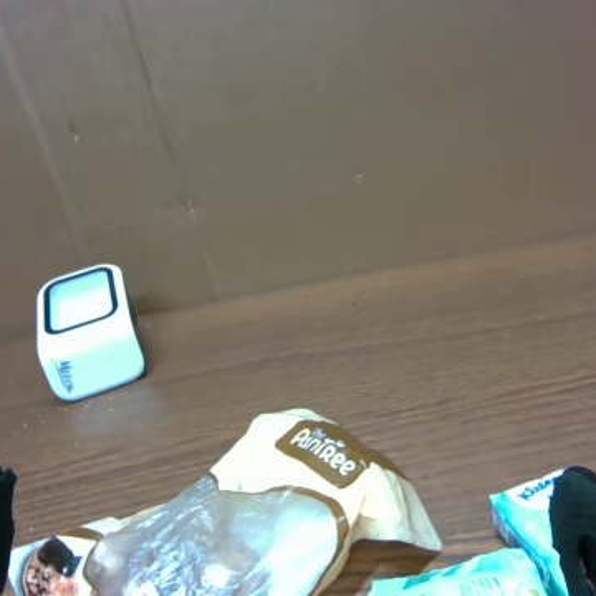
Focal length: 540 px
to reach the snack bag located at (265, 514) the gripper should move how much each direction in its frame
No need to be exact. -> Left 2 cm, then down 16 cm, then forward 15 cm
